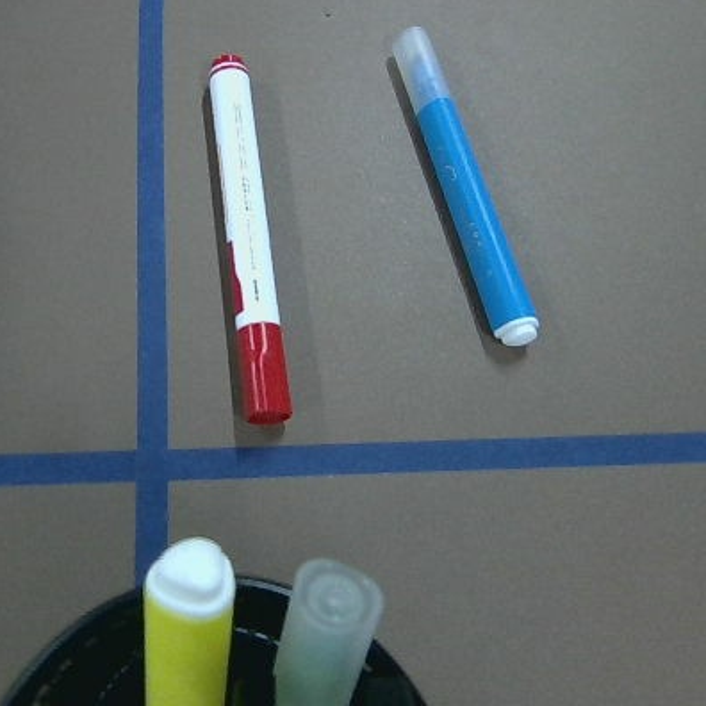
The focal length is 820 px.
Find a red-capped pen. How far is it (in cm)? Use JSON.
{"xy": [246, 252], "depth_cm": 28.3}
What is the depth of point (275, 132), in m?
0.32
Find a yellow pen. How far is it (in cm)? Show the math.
Pixel: (188, 626)
Edge pixels: (143, 621), (232, 621)
Size in pixels = 232 − 143 = 89 px
Actual size ≈ 1.9 cm
Distance from the camera = focal length × actual size / size in pixels = 820 × 1.9 / 89 = 17.5 cm
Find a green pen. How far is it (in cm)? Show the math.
Pixel: (325, 635)
Edge pixels: (284, 627), (369, 648)
Size in pixels = √((369 − 284)² + (648 − 627)²) = 88 px
Actual size ≈ 1.8 cm
Distance from the camera = focal length × actual size / size in pixels = 820 × 1.8 / 88 = 16.8 cm
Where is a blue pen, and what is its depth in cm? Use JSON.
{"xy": [467, 213], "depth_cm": 29.3}
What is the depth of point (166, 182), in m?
0.31
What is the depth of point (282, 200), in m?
0.30
